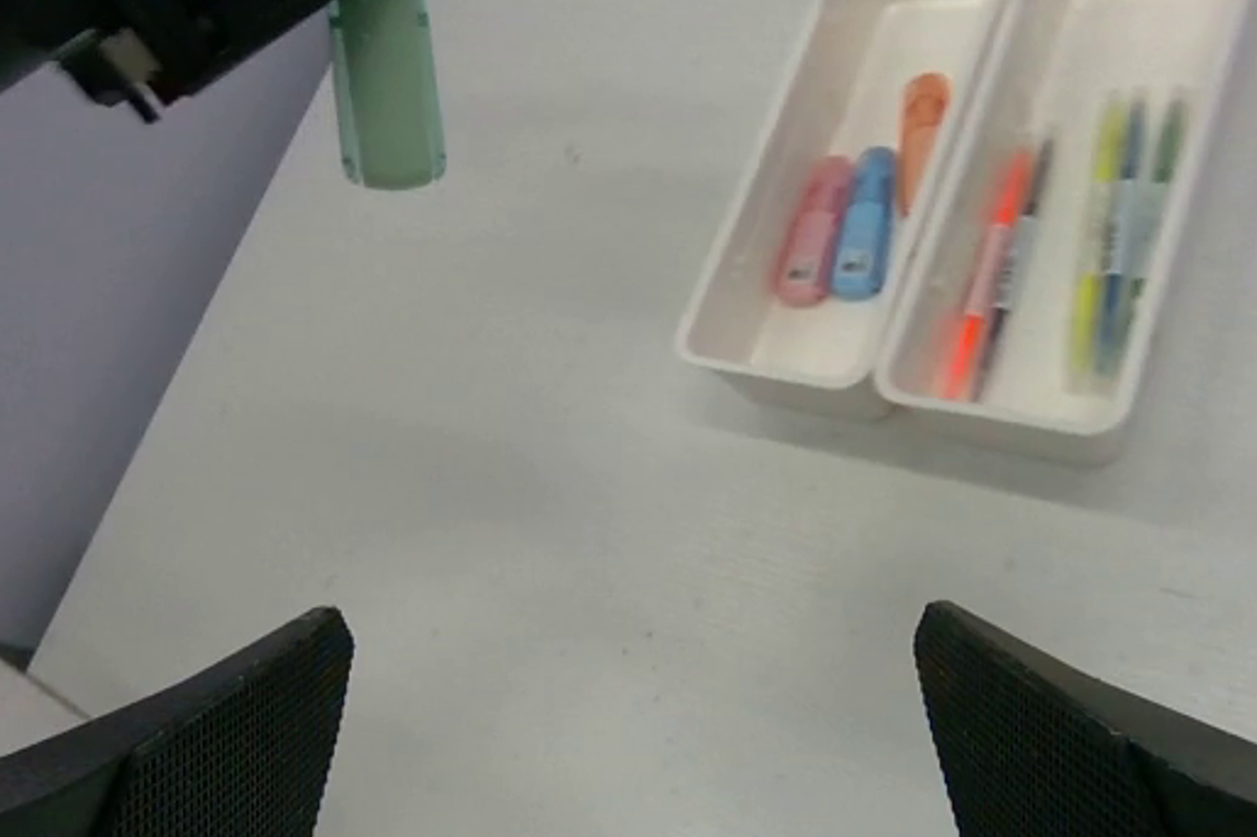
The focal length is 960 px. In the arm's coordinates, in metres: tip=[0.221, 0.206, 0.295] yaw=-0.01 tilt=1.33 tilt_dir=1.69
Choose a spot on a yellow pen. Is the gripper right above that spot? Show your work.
Yellow pen: pixel (1114, 125)
Going straight down, the gripper lands at: (982, 799)
Error right in the image ≈ 0.104 m
Error up in the image ≈ 0.294 m
Image right, in the arm's axes = (cos(yaw), sin(yaw)) = (cos(-0.01), sin(-0.01)) = (1.000, -0.010)
Image up, in the arm's axes = (-sin(yaw), cos(yaw)) = (0.010, 1.000)
Move = error right × image right + error up × image up = 0.104 × (1.000, -0.010) + 0.294 × (0.010, 1.000) = (0.107, 0.293) m
New position = tip + move = (0.221, 0.206) + (0.107, 0.293) = (0.328, 0.499) m
Length of the move = √(0.107² + 0.293²) = 0.312 m
Lined up (within 0.02 m)? 0.312 ≥ 0.02, so no
